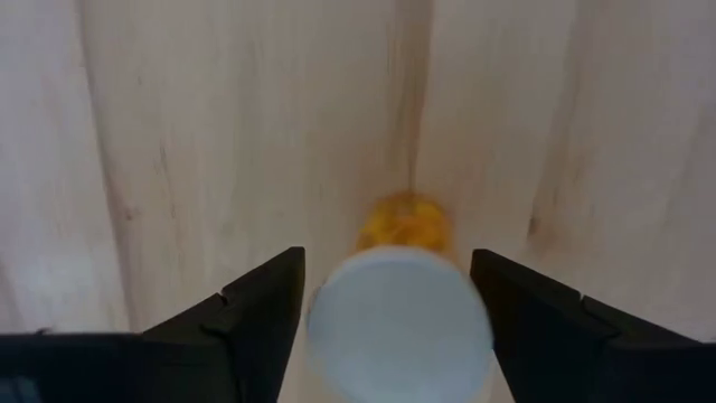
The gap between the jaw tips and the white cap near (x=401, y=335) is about 3 cm.
